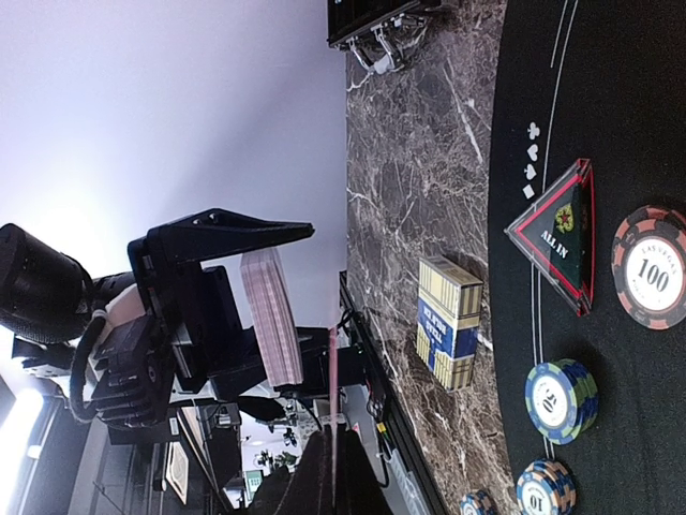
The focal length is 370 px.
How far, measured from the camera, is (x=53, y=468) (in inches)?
86.00

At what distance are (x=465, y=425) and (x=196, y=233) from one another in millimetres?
254

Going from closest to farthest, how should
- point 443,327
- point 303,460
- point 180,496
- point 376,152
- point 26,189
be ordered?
point 303,460 → point 443,327 → point 376,152 → point 26,189 → point 180,496

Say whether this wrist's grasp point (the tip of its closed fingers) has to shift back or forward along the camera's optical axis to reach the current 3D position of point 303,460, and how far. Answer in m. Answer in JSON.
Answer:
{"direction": "back", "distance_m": 0.019}

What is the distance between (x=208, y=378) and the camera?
0.20m

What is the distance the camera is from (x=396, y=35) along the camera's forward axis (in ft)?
1.01

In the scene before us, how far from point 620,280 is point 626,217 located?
2.6 centimetres

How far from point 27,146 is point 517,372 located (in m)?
0.76

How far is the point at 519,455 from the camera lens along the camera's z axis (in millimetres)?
194

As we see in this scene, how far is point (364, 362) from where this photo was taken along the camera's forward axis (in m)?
0.54

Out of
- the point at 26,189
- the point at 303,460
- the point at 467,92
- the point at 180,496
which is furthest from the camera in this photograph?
the point at 180,496

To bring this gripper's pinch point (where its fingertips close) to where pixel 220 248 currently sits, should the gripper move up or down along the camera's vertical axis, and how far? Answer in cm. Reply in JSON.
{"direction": "up", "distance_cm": 5.7}

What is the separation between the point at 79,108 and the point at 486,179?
61.6 centimetres

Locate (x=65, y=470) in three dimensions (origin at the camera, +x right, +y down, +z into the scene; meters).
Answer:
(-2.424, 1.923, 2.332)

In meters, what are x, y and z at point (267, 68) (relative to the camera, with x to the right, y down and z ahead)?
(-0.105, -0.303, 0.527)

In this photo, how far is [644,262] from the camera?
0.10m

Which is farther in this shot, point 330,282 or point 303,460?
point 330,282

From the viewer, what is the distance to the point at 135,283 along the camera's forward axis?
0.629 ft

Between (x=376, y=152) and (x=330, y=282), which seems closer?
(x=376, y=152)

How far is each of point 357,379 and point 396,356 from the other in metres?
0.13

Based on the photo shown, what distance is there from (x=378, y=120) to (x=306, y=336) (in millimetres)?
290

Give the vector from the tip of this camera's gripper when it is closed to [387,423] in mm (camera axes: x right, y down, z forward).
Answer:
(79, 189, 404)

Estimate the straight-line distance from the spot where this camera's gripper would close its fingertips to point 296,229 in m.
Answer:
0.12

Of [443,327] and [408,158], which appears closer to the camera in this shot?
[443,327]

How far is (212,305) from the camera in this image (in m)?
0.22

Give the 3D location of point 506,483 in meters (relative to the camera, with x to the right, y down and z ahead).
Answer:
(0.125, 0.161, 0.209)

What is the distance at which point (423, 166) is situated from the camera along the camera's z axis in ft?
1.01
